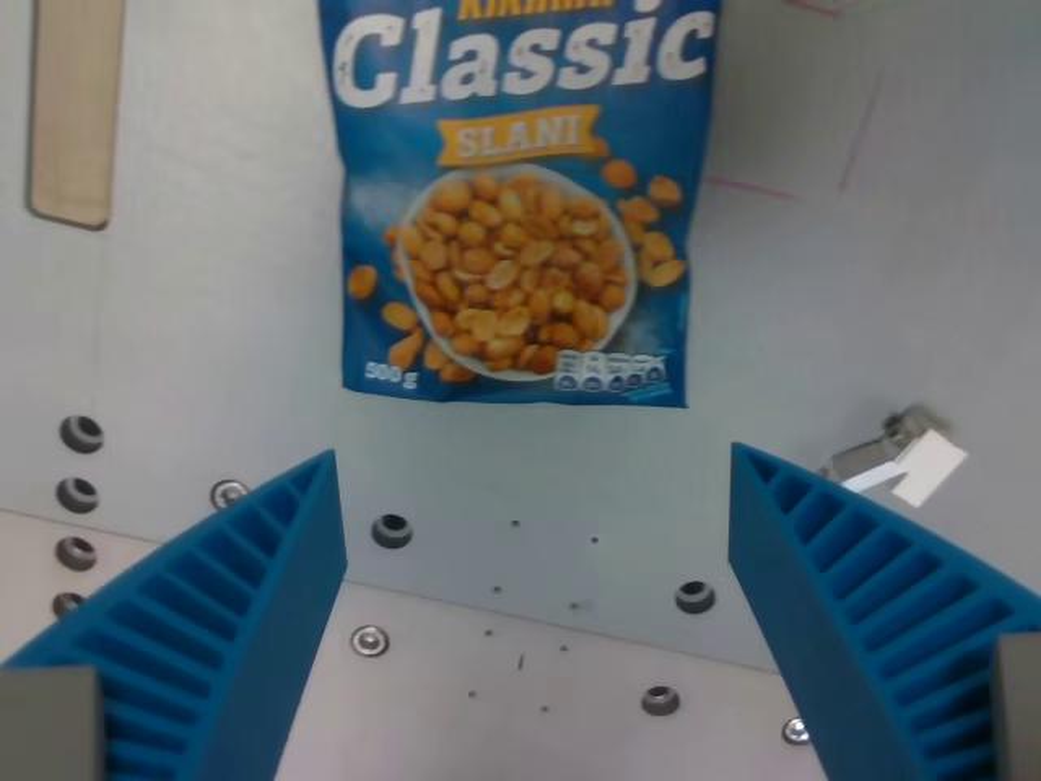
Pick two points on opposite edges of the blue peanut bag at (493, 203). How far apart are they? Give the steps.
Physical span: about 12.7 cm
Endpoints: (344, 203), (695, 203)
Apparent span = 695 - 344 = 351 px
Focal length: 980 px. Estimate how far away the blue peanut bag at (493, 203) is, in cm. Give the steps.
Depth = focal length * physical span / apparent span = 980 * 12.7 / 351 = 35.5 cm
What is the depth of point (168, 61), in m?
0.358
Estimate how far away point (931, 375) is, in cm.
40.8
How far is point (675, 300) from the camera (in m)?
0.362
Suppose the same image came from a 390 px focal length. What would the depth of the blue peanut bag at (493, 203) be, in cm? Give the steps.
Depth = focal length * physical span / apparent span = 390 * 12.7 / 351 = 14.1 cm
